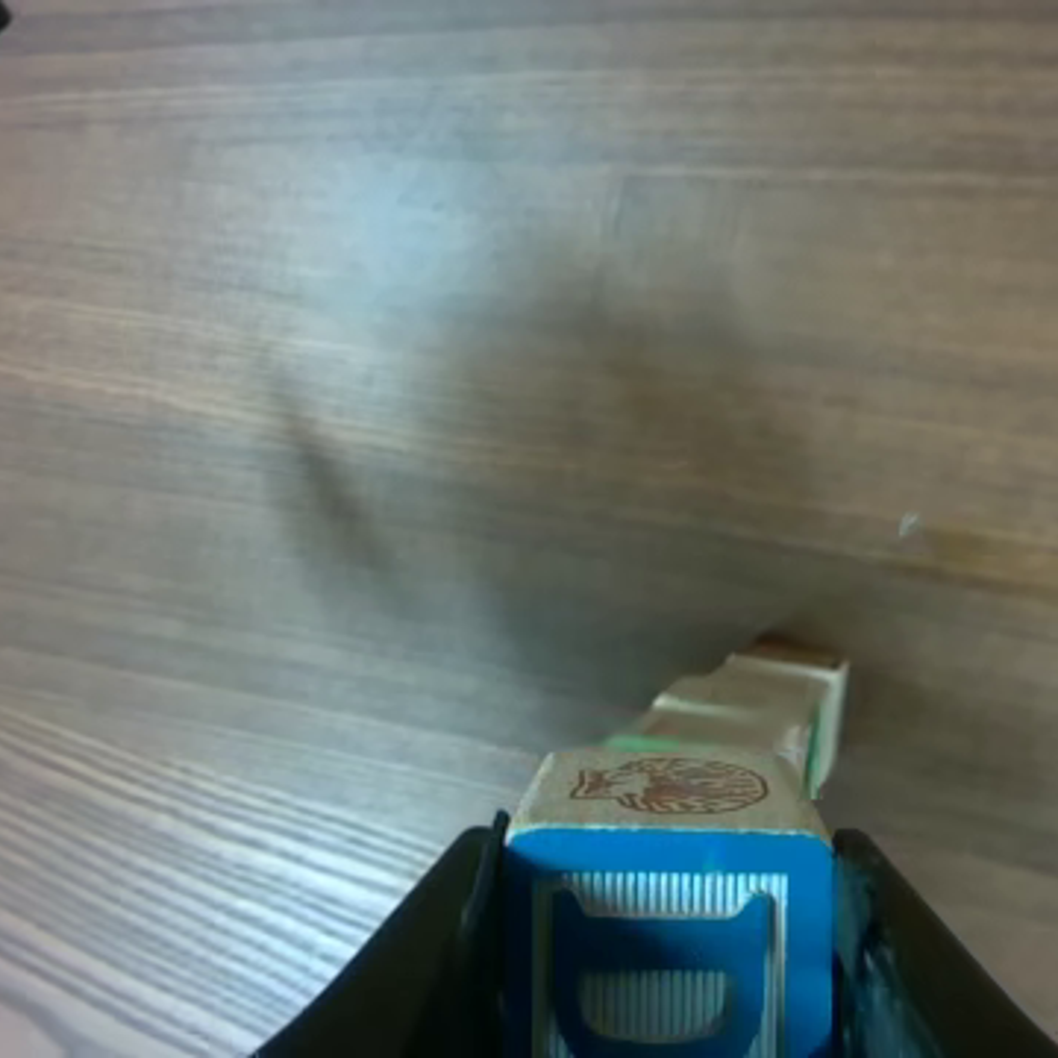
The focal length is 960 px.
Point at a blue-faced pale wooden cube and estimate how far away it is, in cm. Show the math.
Pixel: (668, 865)
Endpoints: (506, 903), (833, 903)
Span in pixels = 833 - 506 = 327 px
Actual span ≈ 2.8 cm
Distance = focal length * actual span / span in pixels = 960 * 2.8 / 327 = 8.2 cm
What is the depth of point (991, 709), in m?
0.267
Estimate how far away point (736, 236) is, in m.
0.287
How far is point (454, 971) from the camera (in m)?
0.070
